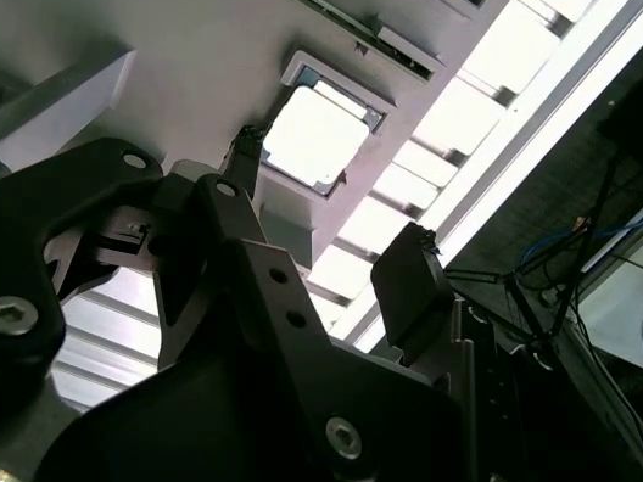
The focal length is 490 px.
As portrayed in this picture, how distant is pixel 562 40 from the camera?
0.792 feet

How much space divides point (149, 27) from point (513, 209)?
1.207m

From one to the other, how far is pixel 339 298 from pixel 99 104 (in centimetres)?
19.1

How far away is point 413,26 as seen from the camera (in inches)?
8.94

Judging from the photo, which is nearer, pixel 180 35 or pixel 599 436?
pixel 599 436

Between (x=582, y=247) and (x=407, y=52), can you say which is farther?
(x=582, y=247)

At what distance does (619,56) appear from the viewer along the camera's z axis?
0.246 metres

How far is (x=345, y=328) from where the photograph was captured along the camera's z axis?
1.124 ft

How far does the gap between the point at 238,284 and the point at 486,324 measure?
64 mm

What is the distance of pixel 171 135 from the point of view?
0.830 feet

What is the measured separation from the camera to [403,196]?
287 mm

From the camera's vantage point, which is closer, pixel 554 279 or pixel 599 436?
pixel 599 436

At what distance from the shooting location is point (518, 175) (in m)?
0.281

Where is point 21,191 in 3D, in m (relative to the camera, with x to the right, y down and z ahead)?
(-0.052, -0.009, 0.080)

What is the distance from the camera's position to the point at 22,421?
0.058 m

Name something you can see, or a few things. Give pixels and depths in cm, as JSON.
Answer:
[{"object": "cpu", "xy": [319, 138], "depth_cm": 24.1}]

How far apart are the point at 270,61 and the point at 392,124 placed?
0.070 m

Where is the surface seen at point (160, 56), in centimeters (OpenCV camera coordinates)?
(-7.9, -9.1, 23.1)
